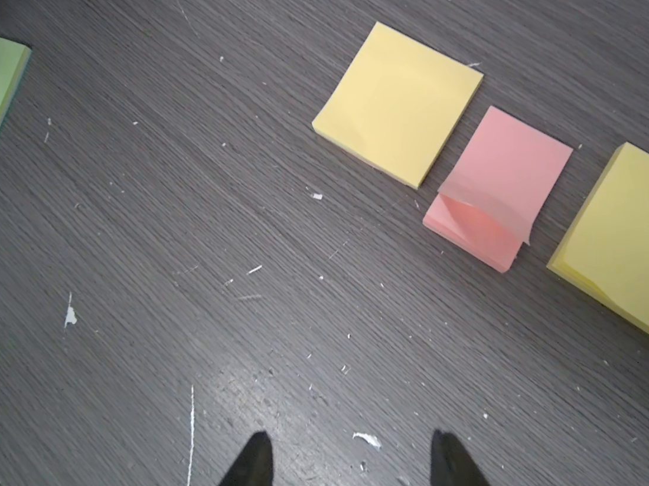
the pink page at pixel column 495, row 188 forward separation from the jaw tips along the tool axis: 14.5cm.
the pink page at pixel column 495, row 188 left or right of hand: Right.
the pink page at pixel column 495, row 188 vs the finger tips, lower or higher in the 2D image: Higher.
